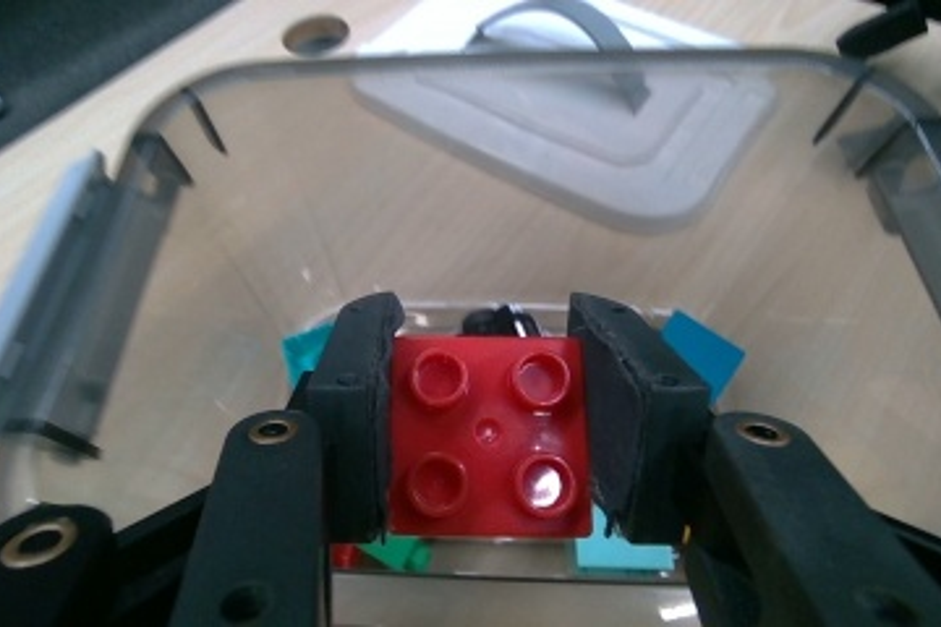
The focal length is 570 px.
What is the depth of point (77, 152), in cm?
36.6
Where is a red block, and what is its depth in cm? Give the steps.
Position in the image: (490, 424)
Edges: (490, 338), (490, 534)
Size in pixels = 534 - 338 = 196 px
Physical size ≈ 3.1 cm
Distance from the camera = focal length * physical size / size in pixels = 570 * 3.1 / 196 = 9.0 cm
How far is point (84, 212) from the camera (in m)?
0.169
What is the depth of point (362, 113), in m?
0.199
